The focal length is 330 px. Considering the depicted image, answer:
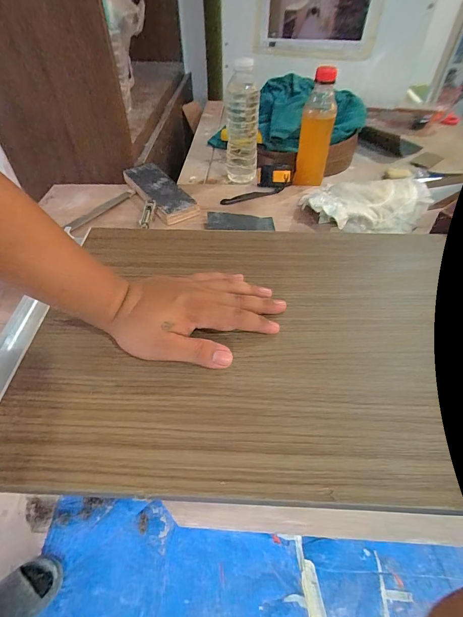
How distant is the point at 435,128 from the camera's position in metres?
0.787

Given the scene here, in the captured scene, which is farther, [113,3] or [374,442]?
[113,3]

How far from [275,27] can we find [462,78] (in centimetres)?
173.6

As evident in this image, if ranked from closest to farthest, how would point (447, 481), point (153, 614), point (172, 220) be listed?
point (447, 481), point (172, 220), point (153, 614)

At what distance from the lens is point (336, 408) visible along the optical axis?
0.286 m

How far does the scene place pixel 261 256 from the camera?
41.4cm

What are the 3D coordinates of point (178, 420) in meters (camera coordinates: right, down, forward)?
(-0.045, 0.095, 0.280)

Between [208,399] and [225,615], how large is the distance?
78.3 cm

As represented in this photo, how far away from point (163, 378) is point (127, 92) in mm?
708

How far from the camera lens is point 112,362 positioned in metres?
0.316

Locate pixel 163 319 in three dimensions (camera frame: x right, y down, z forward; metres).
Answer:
(-0.060, 0.010, 0.291)

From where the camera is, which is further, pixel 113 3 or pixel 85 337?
pixel 113 3

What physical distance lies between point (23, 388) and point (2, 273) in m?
0.108

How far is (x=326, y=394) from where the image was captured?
0.963 ft

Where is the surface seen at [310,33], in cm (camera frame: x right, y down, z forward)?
(20.3, -70.9, 84.8)

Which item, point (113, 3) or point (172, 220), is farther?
point (113, 3)

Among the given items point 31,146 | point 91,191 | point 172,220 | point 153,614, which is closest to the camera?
point 172,220

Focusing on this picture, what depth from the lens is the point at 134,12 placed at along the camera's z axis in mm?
625

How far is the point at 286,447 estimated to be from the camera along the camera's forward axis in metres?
0.266

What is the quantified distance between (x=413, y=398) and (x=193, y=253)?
286 mm

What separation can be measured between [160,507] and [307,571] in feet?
1.345

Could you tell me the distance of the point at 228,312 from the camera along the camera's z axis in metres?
0.314

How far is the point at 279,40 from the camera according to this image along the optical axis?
864 millimetres
